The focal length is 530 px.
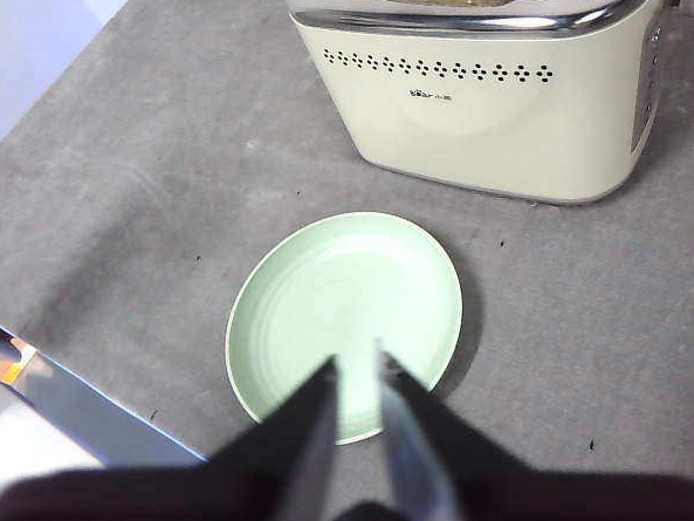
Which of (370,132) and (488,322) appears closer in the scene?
(488,322)

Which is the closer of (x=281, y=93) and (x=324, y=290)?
(x=324, y=290)

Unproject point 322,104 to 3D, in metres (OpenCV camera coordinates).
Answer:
(-0.027, -0.175, 0.595)

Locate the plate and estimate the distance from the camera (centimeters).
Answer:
(344, 319), 43.4 centimeters

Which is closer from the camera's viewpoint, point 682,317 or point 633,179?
point 682,317

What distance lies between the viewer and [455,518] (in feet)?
0.231

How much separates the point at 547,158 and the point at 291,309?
0.235 meters

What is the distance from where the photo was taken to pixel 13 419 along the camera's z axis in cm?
52.5

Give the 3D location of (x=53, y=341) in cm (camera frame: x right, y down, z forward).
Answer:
(-30.0, 8.3, 55.0)

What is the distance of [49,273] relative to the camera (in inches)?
23.96

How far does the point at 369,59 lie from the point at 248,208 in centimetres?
23.5

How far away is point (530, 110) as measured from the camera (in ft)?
1.102

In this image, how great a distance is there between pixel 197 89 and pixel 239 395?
1.483 feet

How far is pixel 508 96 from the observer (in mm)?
333

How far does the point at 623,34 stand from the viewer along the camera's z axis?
11.13 inches

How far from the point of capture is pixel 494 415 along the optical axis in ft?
1.185

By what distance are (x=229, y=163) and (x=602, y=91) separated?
1.325ft

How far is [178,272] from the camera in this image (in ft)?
1.771
